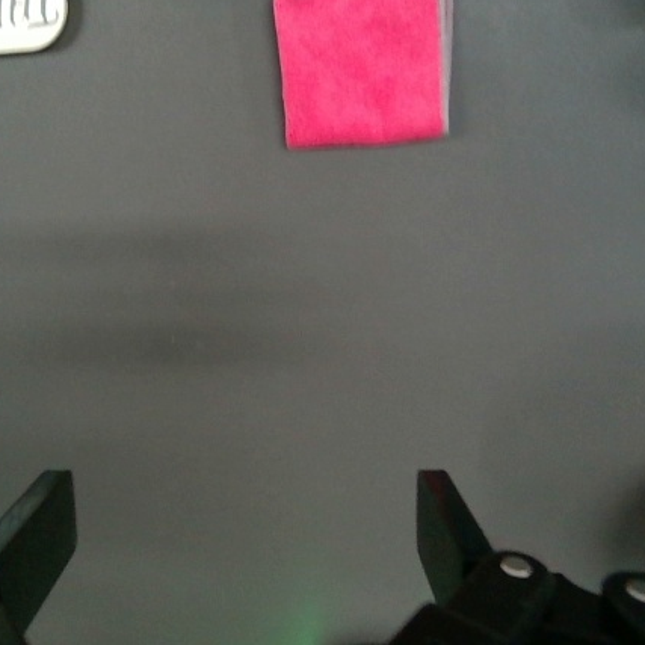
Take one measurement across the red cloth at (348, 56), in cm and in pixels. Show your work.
Real span ≈ 12.2 cm
Endpoints: (280, 59), (449, 53)
Span in pixels = √((449 − 280)² + (59 − 53)²) = 169 px
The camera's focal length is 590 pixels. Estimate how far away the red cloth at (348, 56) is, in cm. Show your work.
Depth = focal length × real span / span in pixels = 590 × 12.2 / 169 = 42.6 cm
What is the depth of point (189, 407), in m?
0.549
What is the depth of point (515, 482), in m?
0.534
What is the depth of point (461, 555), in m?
0.113
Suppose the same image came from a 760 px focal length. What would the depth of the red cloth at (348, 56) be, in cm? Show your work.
Depth = focal length × real span / span in pixels = 760 × 12.2 / 169 = 54.9 cm
